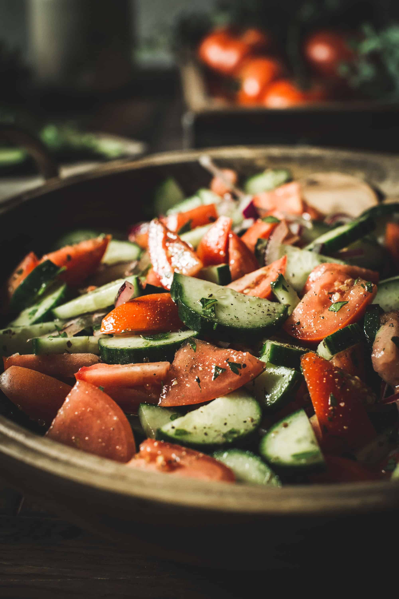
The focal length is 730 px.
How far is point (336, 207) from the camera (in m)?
0.41
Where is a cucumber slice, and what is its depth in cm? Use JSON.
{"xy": [223, 309], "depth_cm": 29.4}
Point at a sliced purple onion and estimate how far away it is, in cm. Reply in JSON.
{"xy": [275, 242], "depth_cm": 33.9}
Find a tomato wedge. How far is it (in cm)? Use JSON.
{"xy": [180, 462], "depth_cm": 24.9}
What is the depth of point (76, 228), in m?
0.42
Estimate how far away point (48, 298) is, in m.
0.34
